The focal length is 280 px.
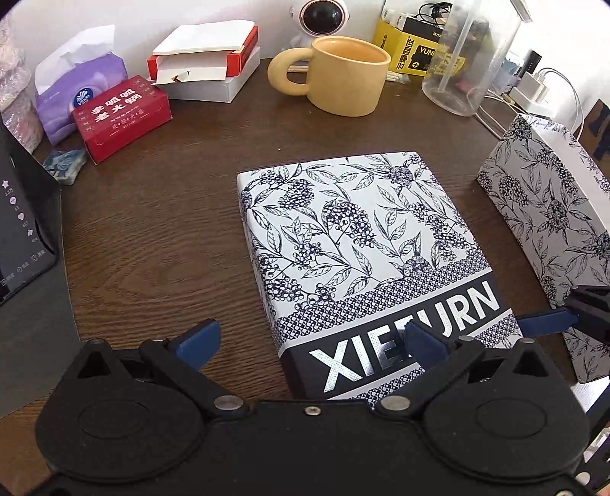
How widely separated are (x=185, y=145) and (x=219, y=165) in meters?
0.052

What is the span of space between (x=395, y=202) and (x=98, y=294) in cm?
23.2

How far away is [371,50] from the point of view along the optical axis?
286mm

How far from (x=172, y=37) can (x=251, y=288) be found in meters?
0.330

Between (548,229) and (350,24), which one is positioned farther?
(350,24)

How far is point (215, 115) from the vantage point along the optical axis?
28.1 centimetres

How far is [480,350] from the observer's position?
0.265 ft

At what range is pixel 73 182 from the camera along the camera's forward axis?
0.210 m

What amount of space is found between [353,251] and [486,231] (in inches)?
6.83

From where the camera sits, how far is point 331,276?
162 mm

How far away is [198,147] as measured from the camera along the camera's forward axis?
0.827ft

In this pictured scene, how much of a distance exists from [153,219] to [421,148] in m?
0.288

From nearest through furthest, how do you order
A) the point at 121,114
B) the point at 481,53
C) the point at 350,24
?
the point at 121,114 < the point at 481,53 < the point at 350,24

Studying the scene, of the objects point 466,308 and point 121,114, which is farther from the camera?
point 121,114

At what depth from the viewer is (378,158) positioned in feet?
0.715

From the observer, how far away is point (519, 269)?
23.5cm

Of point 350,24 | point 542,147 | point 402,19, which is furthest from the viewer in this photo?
point 350,24

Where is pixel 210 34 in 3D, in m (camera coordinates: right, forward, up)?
(-0.128, 0.261, 0.271)

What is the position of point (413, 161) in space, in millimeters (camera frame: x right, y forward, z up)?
(86, 225, 77)

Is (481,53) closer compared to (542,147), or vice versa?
(542,147)

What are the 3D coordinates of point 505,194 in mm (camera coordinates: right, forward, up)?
(209, 253, 62)

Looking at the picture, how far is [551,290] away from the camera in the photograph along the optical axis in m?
0.214

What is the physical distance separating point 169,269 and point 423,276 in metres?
0.174
